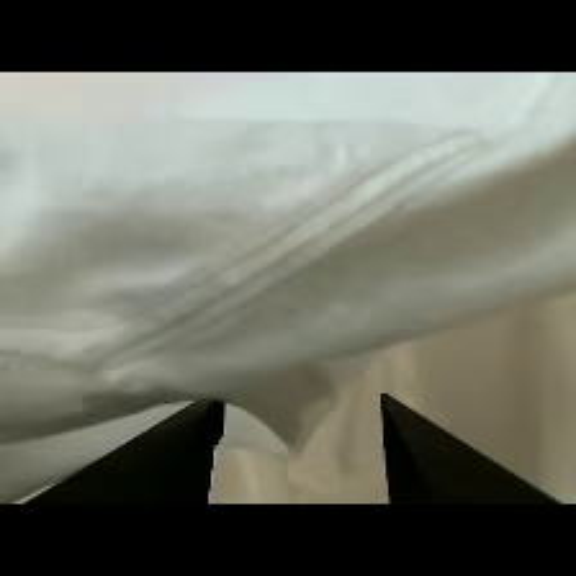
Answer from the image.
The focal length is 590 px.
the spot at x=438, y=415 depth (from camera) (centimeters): 27
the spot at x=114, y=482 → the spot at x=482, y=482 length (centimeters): 7
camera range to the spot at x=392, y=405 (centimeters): 16
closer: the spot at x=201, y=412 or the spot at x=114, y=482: spot at x=114, y=482
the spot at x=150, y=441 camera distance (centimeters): 13
